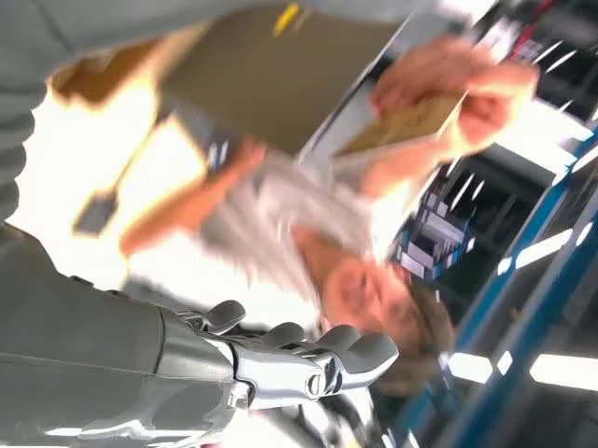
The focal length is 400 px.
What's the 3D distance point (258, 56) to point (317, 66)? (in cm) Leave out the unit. 7.3
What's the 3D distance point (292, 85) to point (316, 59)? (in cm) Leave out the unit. 3.7
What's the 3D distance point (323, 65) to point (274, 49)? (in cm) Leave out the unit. 6.7
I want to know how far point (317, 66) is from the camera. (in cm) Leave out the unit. 41.1
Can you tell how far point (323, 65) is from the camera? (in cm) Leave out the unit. 40.9
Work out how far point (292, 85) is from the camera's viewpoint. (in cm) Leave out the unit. 41.2
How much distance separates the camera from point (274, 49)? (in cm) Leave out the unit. 43.9
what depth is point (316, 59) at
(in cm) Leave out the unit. 41.5
